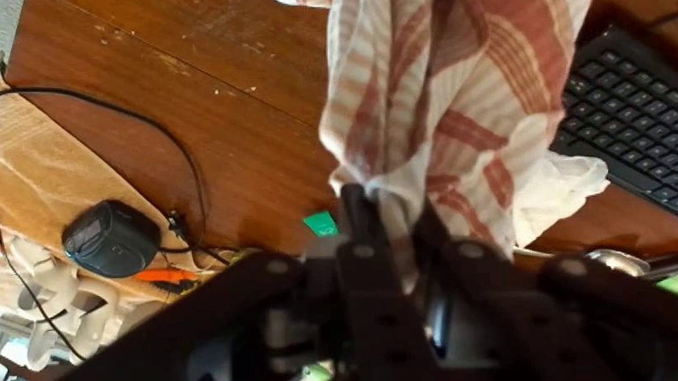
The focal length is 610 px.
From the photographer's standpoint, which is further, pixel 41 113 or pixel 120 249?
pixel 120 249

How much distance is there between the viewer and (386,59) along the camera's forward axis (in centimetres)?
16.3

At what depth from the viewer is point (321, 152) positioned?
67.5cm

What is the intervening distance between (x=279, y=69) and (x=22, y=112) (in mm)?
315

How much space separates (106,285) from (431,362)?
2.943 feet

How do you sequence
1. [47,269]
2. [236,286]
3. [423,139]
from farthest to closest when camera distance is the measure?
[47,269] → [423,139] → [236,286]

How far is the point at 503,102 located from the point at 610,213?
59.8cm

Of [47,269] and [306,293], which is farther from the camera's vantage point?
[47,269]

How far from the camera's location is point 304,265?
12.3cm

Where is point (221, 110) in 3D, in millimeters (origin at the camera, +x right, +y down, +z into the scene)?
(-125, -86, 637)

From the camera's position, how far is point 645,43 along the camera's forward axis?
524 mm

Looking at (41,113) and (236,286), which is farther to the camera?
(41,113)

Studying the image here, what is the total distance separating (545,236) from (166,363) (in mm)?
730

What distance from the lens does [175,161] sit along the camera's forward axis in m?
0.710

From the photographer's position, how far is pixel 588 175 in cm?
63.5

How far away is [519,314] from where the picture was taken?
0.104 meters

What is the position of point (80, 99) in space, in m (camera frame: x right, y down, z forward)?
(-0.285, -0.100, 0.643)

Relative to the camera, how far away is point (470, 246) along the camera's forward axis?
0.133m

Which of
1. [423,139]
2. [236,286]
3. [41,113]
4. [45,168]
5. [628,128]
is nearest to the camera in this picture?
[236,286]

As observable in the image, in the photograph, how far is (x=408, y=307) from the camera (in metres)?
0.103

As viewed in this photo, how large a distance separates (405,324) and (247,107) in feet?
1.819

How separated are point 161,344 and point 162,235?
747 millimetres

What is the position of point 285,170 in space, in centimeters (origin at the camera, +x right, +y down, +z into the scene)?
(-6.3, -2.3, 70.6)
